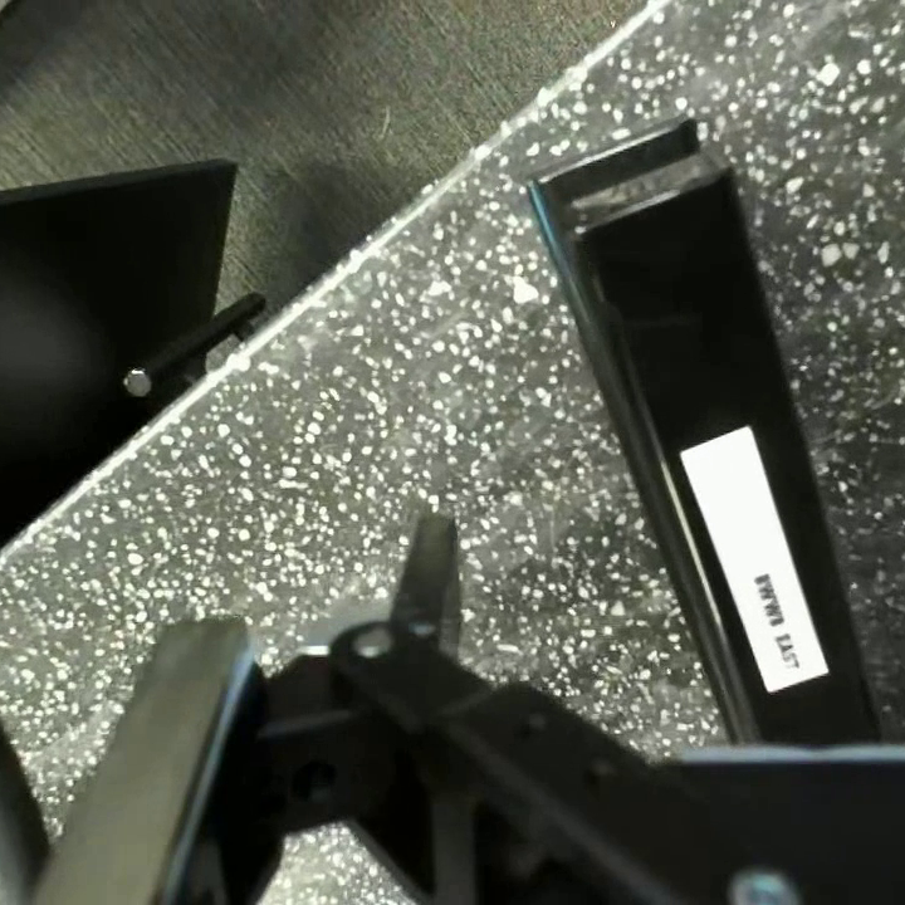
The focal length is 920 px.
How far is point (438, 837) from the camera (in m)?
0.10
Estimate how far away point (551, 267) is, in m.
0.21
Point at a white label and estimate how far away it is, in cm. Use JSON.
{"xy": [725, 473], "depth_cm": 17.1}
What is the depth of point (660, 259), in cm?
15.1
